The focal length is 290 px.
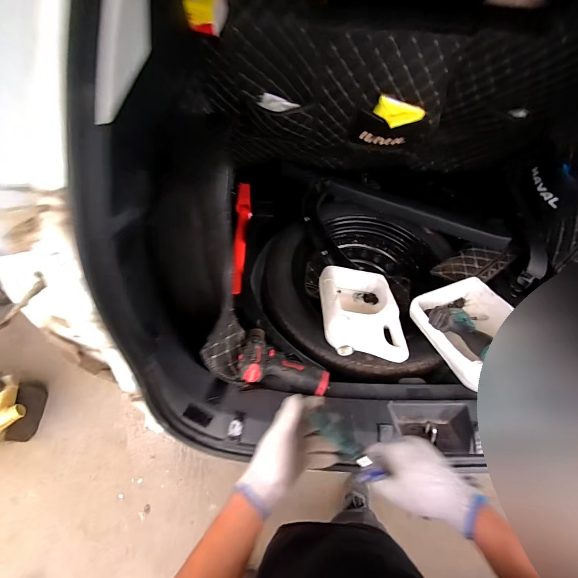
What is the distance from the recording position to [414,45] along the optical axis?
669 millimetres

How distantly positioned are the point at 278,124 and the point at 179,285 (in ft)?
1.837

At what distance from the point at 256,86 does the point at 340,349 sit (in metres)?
0.716

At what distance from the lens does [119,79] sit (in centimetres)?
30.2

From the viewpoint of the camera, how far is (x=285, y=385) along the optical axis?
2.236 feet

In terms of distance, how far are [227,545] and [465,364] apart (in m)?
0.593

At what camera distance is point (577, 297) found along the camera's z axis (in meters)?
0.876

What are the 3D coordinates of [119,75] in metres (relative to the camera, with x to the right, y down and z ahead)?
(-0.174, -0.218, 0.301)

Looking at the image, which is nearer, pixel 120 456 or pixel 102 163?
pixel 102 163

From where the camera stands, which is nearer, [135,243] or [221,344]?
[135,243]

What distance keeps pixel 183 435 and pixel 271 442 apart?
10.12 inches

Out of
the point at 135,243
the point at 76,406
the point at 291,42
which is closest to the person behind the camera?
the point at 135,243

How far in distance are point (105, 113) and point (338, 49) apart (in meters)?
0.621

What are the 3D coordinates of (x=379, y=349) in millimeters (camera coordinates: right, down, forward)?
(225, 152, 733)

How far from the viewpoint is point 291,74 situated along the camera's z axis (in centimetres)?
74.1

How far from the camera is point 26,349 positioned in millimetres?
1338

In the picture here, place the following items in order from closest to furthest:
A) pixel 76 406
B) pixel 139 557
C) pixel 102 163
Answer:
pixel 102 163 → pixel 139 557 → pixel 76 406

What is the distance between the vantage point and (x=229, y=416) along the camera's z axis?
2.035ft

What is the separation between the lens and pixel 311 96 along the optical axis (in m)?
0.793

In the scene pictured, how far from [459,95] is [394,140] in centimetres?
18.6

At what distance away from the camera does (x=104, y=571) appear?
106.9cm

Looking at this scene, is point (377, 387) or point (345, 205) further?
point (345, 205)

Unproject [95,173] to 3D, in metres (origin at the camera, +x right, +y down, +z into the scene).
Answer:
(-0.196, -0.117, 0.299)
